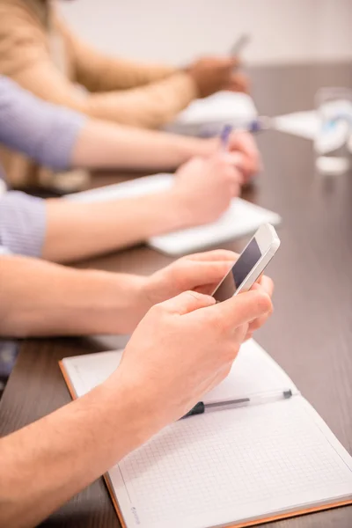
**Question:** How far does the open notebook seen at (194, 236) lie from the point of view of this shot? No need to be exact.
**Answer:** Looks like 113 centimetres.

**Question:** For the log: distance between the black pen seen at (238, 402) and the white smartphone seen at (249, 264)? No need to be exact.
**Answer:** About 12 centimetres, straight-line.

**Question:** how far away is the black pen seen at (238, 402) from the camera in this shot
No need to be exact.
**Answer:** Depth: 81 centimetres.

